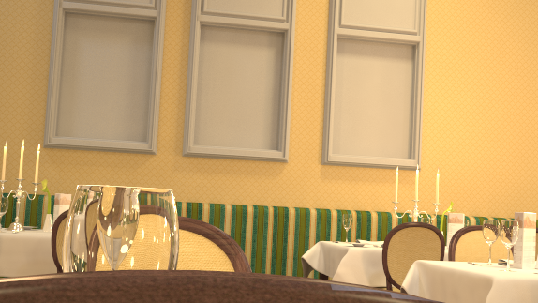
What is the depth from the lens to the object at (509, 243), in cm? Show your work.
Edges: (513, 219), (506, 271)
Real size across the view ≈ 23.8 cm
Size in the image = √((513 - 506)² + (271 - 219)²) = 52 px
Focal length ≈ 830 px
Depth = focal length · real size / size in the image = 830 · 23.8 / 52 = 379.9 cm
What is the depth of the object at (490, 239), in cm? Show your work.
Edges: (491, 220), (491, 264)
Real size across the view ≈ 22.7 cm
Size in the image = 264 - 220 = 44 px
Depth = focal length · real size / size in the image = 830 · 22.7 / 44 = 428.2 cm
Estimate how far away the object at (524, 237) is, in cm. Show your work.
Edges: (526, 211), (523, 269)
Real size across the view ≈ 28.6 cm
Size in the image = √((526 - 523)² + (269 - 211)²) = 58 px
Depth = focal length · real size / size in the image = 830 · 28.6 / 58 = 409.3 cm
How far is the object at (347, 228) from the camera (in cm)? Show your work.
Edges: (348, 210), (348, 242)
Real size across the view ≈ 25.1 cm
Size in the image = 242 - 210 = 32 px
Depth = focal length · real size / size in the image = 830 · 25.1 / 32 = 651.0 cm
